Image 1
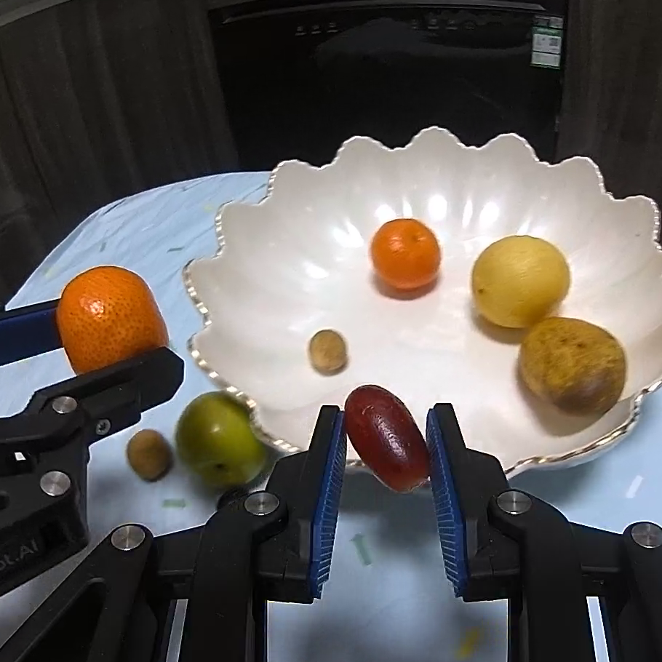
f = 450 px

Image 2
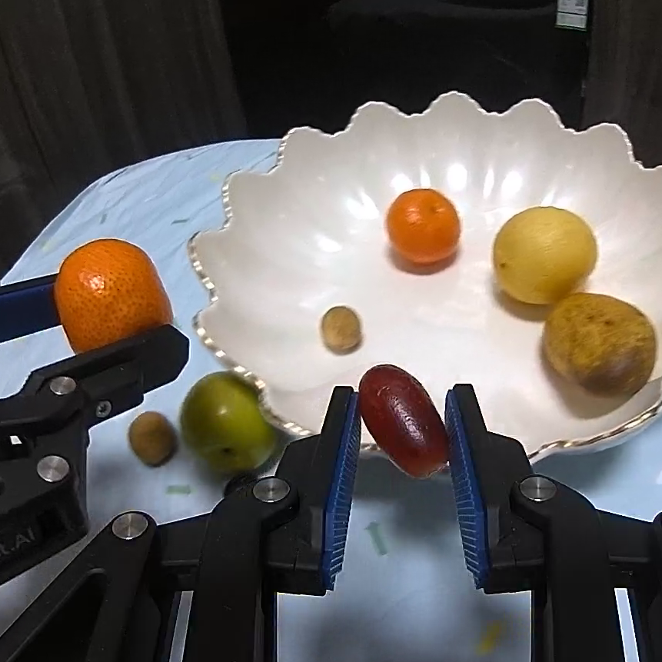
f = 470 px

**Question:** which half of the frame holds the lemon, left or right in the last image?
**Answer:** right

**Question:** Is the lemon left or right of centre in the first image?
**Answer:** right

